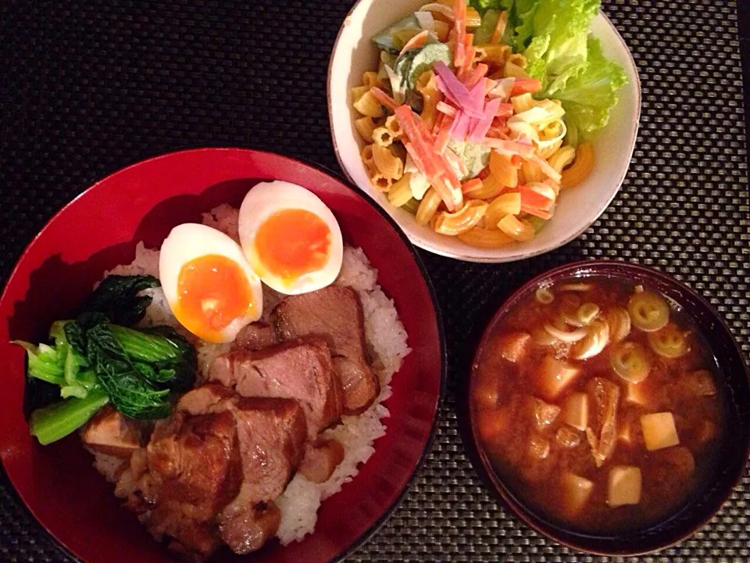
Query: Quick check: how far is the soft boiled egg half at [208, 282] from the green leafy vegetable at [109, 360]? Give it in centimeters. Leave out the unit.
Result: 5.7
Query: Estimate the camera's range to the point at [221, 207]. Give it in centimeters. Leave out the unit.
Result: 40.7
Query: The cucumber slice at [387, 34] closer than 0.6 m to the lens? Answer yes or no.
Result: yes
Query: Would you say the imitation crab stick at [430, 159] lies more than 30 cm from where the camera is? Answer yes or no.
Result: yes
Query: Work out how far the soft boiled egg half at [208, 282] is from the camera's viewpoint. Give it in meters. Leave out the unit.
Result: 0.395
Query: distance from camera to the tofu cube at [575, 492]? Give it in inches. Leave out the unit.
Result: 15.3
